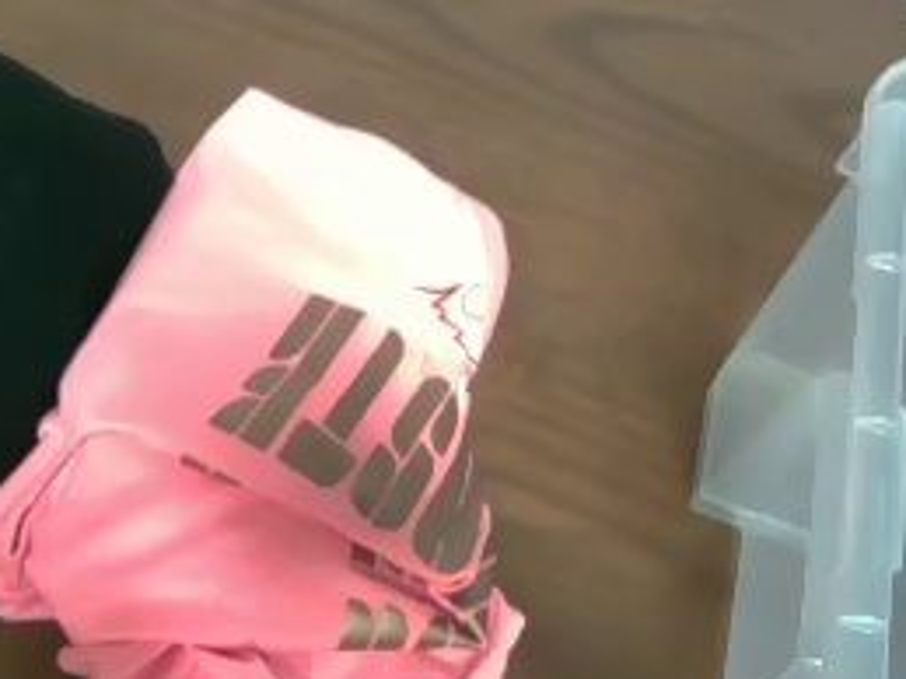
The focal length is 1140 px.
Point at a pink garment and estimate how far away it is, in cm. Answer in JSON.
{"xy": [236, 519], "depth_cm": 30.9}
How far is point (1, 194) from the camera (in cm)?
34.4
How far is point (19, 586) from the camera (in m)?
0.32
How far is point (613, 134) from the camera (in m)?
0.47
